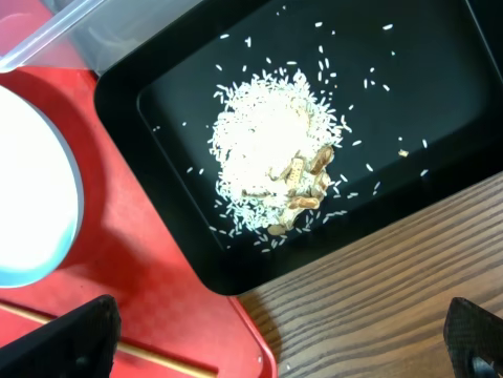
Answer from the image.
**Question:** how far do the fingers have to go forward to get to the black tray seen at x=477, y=99
Give it in centimeters. Tell me briefly.
**Answer:** 17 cm ahead.

**Question:** In the eye-in-hand camera, how far vertically is the black tray seen at x=477, y=99 from the gripper's approach line? Give it in centimeters. Tell me briefly.
**Answer:** A correction of 3 cm up.

**Question:** left/right distance from the fingertips to the black tray seen at x=477, y=99
Give it in centimeters. Tell me briefly.
**Answer:** About 14 cm right.

